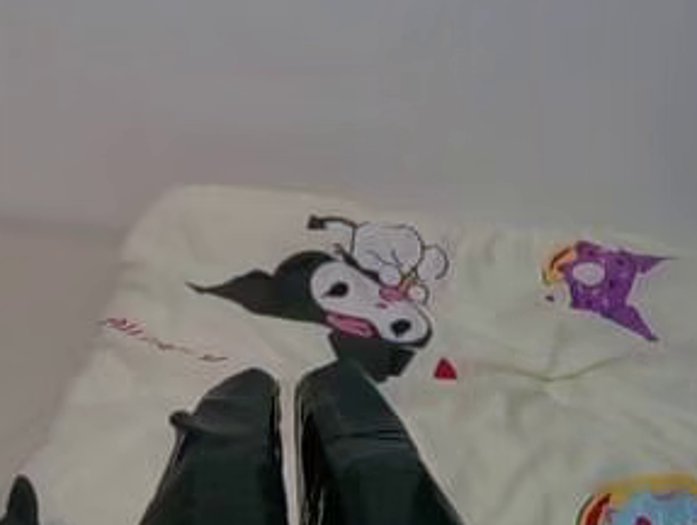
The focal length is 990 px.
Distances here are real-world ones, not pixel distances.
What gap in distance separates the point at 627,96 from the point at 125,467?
587mm

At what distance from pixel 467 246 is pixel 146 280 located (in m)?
0.303

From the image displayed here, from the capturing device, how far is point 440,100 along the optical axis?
96.9 cm

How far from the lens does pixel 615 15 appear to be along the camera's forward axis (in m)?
0.934

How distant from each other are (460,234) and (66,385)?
1.303ft

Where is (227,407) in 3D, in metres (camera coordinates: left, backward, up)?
(0.011, -0.089, -0.013)

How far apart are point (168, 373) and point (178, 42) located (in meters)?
0.371

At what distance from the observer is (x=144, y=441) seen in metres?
0.665

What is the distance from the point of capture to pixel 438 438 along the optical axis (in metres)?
0.730

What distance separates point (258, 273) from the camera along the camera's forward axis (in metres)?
0.894

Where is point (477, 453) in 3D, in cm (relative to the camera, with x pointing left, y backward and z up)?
(-8.9, -72.4, -13.6)

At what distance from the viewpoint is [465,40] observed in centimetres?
94.6

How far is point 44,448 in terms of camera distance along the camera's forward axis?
667 millimetres

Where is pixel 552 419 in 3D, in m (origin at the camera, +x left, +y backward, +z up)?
(-0.150, -0.774, -0.118)

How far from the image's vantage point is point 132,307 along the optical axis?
0.835 meters

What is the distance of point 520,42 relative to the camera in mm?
945

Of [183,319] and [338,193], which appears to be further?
[338,193]

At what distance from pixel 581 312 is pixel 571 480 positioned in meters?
0.222

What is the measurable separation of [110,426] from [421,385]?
9.66 inches
